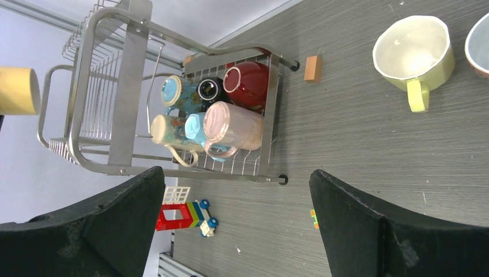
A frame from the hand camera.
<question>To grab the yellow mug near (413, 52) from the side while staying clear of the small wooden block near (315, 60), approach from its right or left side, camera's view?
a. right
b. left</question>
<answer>a. right</answer>
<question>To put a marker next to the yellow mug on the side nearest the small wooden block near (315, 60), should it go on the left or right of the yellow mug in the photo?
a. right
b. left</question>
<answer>b. left</answer>
